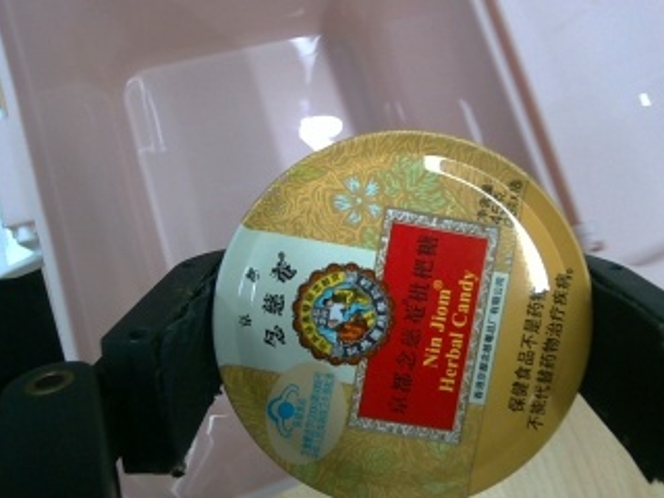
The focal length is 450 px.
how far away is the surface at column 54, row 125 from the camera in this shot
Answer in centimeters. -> 16.6
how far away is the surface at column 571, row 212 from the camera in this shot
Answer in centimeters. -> 15.3
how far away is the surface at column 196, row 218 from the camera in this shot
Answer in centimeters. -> 26.0
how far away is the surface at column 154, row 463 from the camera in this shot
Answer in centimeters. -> 6.9
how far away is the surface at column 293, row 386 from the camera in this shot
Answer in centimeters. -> 8.1
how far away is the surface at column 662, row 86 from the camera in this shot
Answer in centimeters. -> 20.3
